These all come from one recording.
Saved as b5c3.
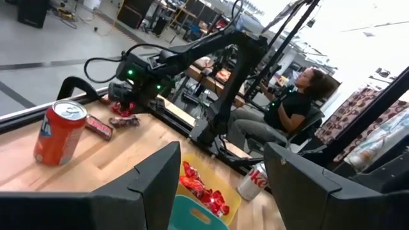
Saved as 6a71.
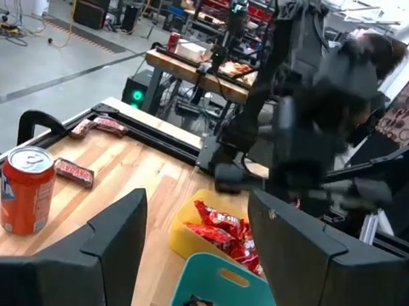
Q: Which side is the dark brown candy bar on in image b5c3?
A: left
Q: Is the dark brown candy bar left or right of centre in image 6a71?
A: left
